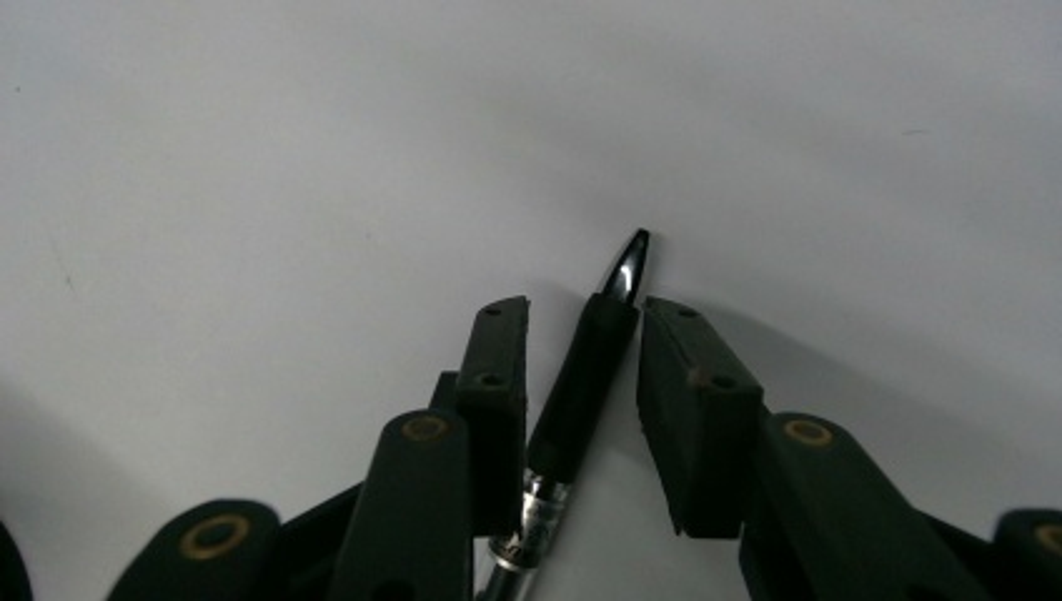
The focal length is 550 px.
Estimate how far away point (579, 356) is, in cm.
11.3
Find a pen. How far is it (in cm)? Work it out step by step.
Position in the image: (602, 336)
Edge pixels: (545, 409), (594, 428)
Apparent span = √((594 - 545)² + (428 - 409)²) = 53 px
Real span ≈ 1.1 cm
Distance = focal length · real span / apparent span = 550 · 1.1 / 53 = 11.4 cm
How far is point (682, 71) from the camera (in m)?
0.124
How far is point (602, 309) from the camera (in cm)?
11.2
